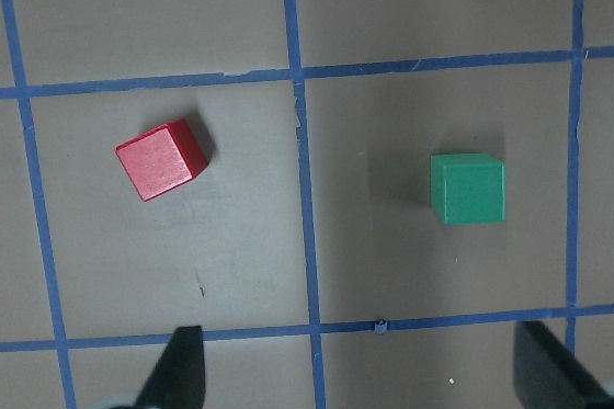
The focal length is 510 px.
1. How does the arm need to move the fingertips, in the gripper frame, to reach the red block?
left: 13.3 cm; up: 2.5 cm; forward: 24.6 cm
